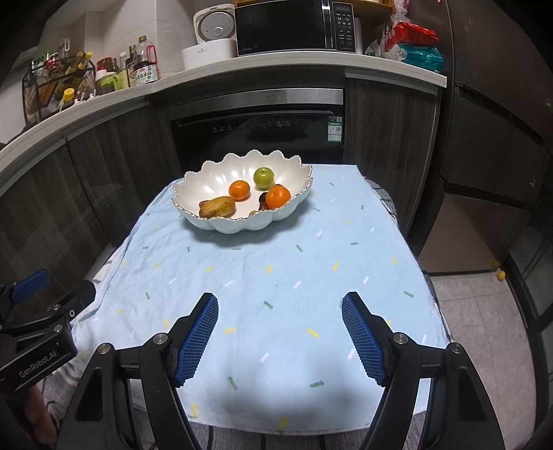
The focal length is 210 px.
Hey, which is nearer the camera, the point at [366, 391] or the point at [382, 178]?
The point at [366, 391]
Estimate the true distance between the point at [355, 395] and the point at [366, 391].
Approximately 1.3 cm
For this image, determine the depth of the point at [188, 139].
Approximately 64.8 cm
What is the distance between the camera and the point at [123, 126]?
Approximately 43.7 cm
